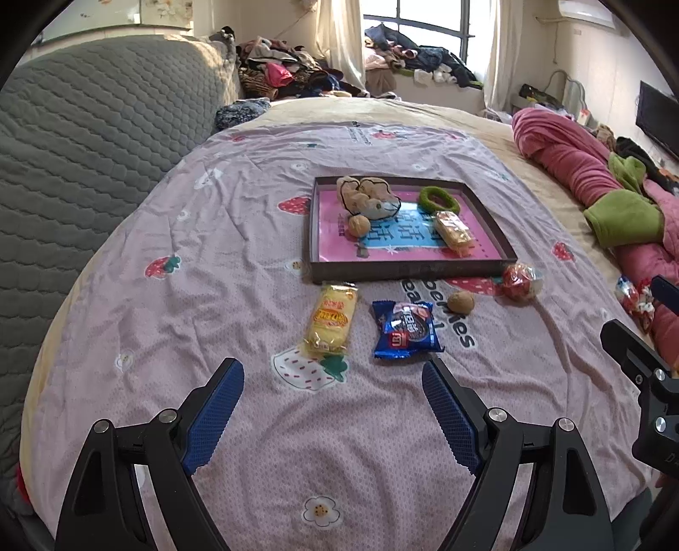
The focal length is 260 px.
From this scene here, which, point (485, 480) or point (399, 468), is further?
point (399, 468)

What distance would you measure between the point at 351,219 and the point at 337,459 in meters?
0.315

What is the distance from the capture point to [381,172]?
0.499m

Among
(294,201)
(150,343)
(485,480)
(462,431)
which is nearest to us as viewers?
(485,480)

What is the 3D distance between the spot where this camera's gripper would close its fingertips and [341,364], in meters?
0.131

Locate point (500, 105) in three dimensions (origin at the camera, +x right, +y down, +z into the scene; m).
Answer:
(1.859, -2.079, 1.941)

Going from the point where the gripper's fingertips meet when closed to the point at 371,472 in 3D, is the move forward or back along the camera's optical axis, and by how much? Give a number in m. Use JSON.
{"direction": "forward", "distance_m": 0.049}

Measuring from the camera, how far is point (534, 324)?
271 millimetres

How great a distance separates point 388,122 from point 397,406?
1025 millimetres

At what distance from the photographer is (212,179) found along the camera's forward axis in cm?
52.3

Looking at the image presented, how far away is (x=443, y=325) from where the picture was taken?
0.946 feet

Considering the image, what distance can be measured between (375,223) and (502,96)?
3.088m

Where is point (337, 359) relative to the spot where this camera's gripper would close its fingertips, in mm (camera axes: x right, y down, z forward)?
(2, 35, 129)

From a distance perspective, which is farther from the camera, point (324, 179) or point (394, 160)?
point (394, 160)

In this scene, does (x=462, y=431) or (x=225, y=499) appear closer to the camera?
(x=462, y=431)

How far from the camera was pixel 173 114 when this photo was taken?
2.127ft

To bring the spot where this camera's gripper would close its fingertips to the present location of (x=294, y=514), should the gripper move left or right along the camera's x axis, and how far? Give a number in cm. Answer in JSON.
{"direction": "left", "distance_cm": 3.4}

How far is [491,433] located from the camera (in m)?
0.064

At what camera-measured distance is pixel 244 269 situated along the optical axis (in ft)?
1.121

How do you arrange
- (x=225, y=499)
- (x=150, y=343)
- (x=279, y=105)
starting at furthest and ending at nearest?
(x=279, y=105)
(x=150, y=343)
(x=225, y=499)

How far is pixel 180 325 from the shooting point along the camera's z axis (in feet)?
0.906

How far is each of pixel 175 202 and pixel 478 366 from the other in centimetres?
60.2

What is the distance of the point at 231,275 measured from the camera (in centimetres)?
33.3

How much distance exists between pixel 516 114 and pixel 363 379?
1.210 metres

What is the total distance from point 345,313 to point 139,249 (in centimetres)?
38.1

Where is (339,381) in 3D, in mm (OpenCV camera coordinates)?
(4, 87, 242)

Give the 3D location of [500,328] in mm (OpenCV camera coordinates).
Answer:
(200, 46, 271)
